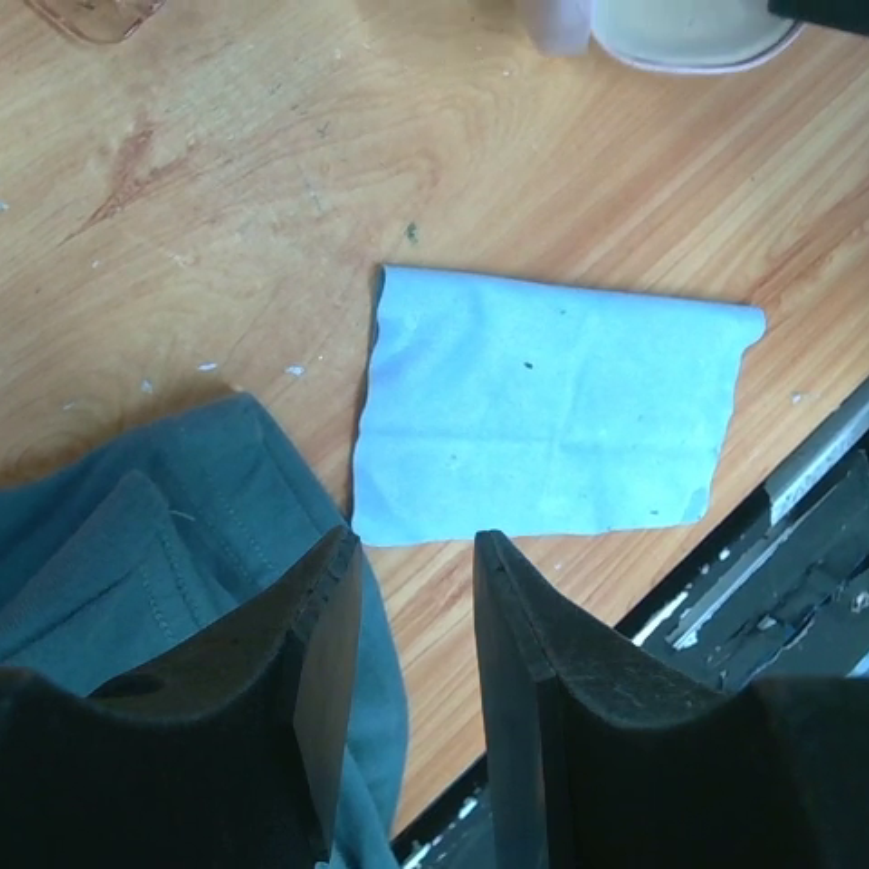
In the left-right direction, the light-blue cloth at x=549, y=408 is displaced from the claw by 0.038 m to the right.
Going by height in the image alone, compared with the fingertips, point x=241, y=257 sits higher.
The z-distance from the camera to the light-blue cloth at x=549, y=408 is 0.226 m.
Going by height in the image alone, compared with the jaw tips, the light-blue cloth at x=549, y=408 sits higher.
